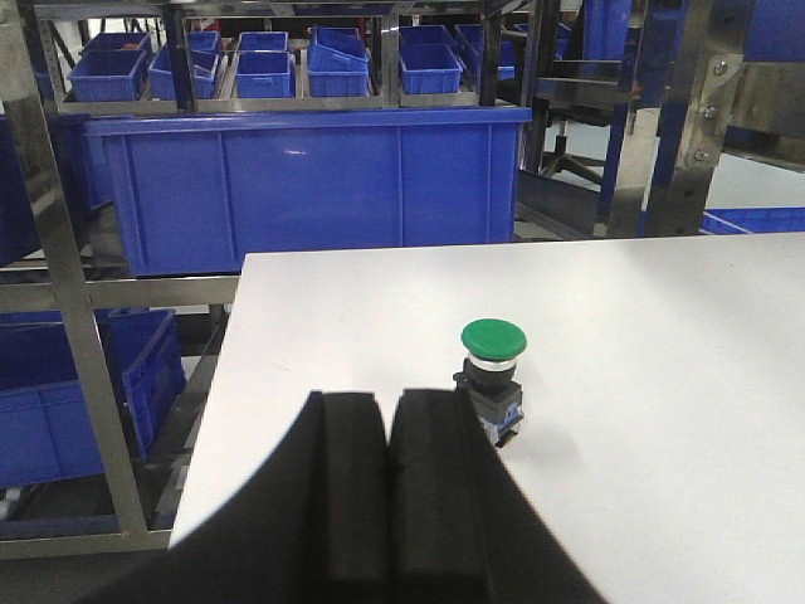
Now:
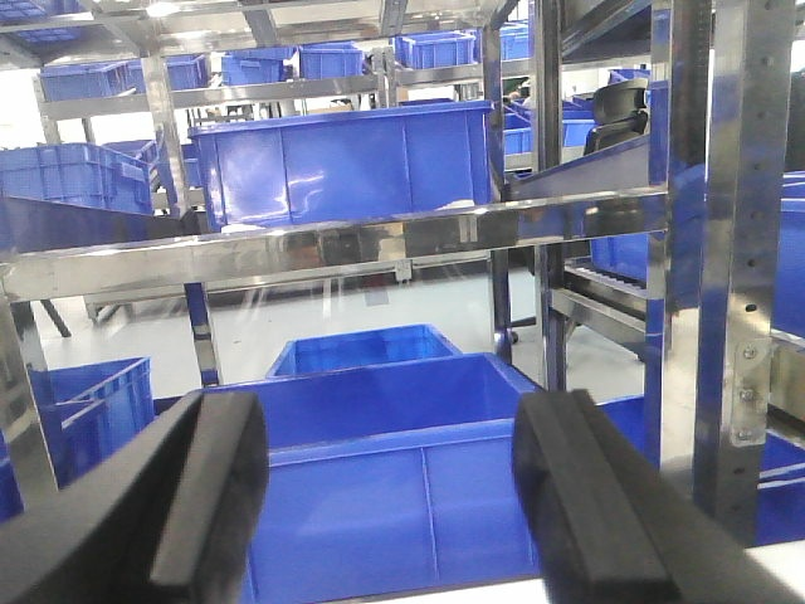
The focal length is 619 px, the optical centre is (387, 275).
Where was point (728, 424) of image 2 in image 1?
[687, 144]
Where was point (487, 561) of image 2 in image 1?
[447, 244]
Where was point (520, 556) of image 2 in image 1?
[477, 242]
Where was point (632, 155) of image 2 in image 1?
out of view
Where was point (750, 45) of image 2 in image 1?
out of view
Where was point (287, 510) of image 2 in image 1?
[265, 174]
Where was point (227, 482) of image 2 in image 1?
on the gripper
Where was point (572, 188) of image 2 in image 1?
out of view
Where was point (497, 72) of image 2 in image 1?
out of view
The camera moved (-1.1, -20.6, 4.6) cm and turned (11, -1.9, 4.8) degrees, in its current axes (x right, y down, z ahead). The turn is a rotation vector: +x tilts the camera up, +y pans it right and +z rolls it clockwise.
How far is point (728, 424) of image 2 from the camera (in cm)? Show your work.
Match in image 1: (687, 144)
Lens distortion: small
Corrected for the turn = (687, 144) rotated by (-11, 1.9, -4.8) degrees = (698, 238)
Parallax in y = 238 - 424 = -186 px
Pixels from centre = 238 - 275 = -37 px
Depth = (focal length * move down - pixels from centre * move ahead) / parallax = (619 * (-20.6) - (-37) * 4.6) / (-186) = (-12751.4 - (-170.2)) / (-186) = -12581.2 / (-186) = 67.6 cm
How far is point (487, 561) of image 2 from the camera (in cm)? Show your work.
Match in image 1: (447, 244)
Lens distortion: small
Corrected for the turn = (447, 244) rotated by (-11, 1.9, -4.8) degrees = (471, 358)
Parallax in y = 358 - 561 = -203 px
Pixels from centre = 358 - 275 = 83 px
Depth = (focal length * move down - pixels from centre * move ahead) / parallax = (619 * (-20.6) - 83 * 4.6) / (-203) = (-12751.4 - 381.8) / (-203) = -13133.2 / (-203) = 64.7 cm
